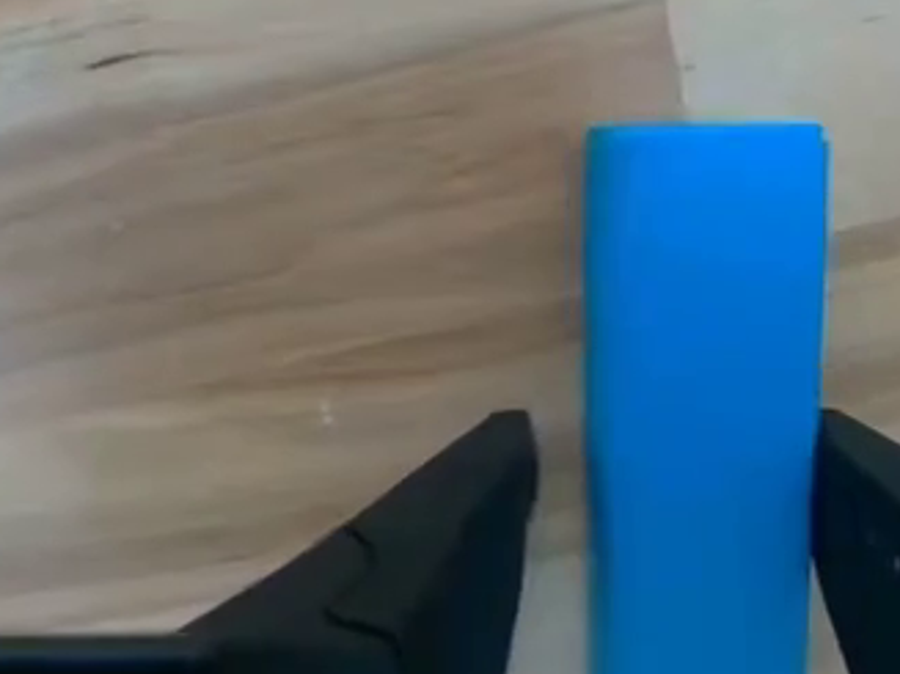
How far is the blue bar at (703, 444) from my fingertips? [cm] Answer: 1.7cm in a straight line.
